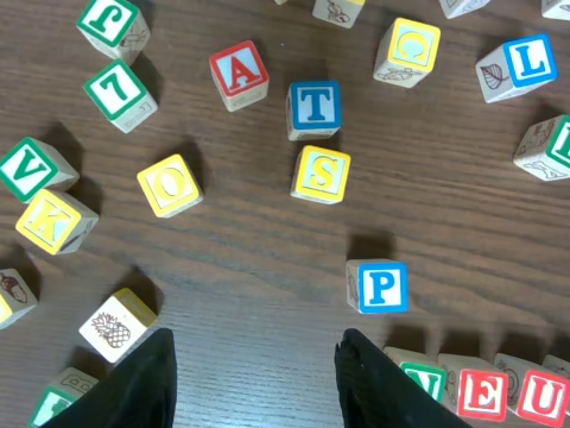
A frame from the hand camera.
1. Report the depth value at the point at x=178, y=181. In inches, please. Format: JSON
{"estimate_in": 9.1}
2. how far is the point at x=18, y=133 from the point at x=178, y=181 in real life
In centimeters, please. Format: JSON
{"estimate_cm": 12.5}
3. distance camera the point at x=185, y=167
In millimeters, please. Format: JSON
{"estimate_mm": 231}
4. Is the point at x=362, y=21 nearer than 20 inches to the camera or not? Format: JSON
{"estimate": true}
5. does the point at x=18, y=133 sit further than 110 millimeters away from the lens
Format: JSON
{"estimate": true}
